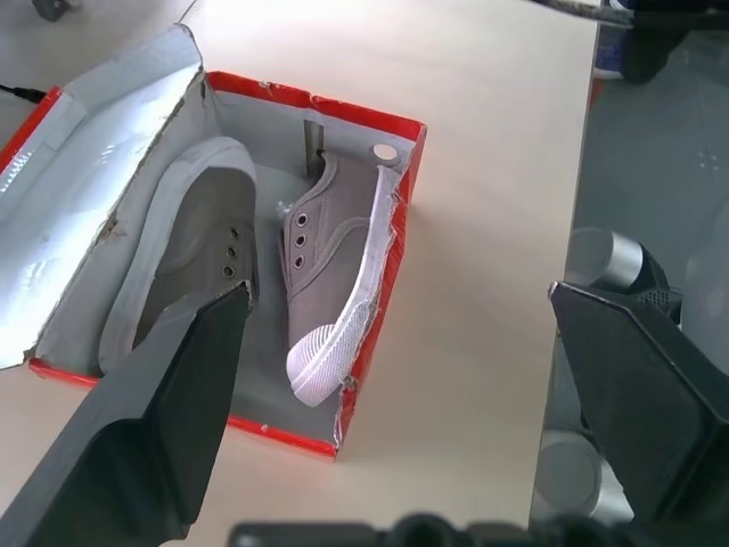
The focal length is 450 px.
Question: Kindly provide the distance between the surface at <463, 246> and the box wall at <385, 263>. I need it in inches.
Answer: 5.4 inches.

Question: Now find how far the surface at <497, 143> is from the surface at <392, 221>. I need it in inches.
Answer: 7.8 inches.

Question: Roughly how far is the surface at <332, 161> from the surface at <236, 166> in the actual scene, in inches?
Answer: 2.4 inches.

Question: Give the depth of the surface at <332, 161> relative to the camera. I need it in inches.
Answer: 10.9 inches.

Question: What's the z-distance of the box wall at <385, 263> from the camera, in inches?
Answer: 8.5 inches.

